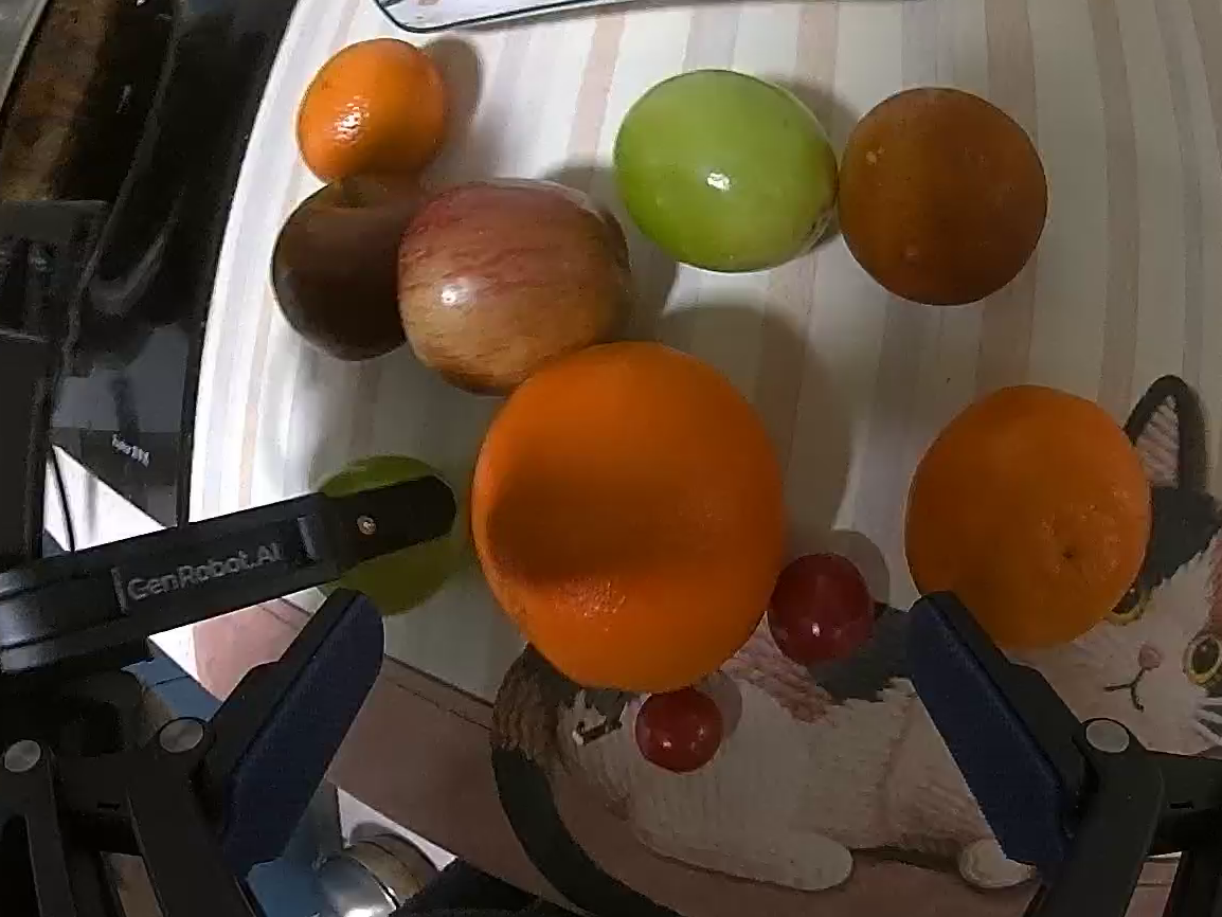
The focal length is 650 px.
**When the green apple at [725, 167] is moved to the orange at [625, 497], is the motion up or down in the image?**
down

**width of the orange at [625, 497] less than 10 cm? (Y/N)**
Y

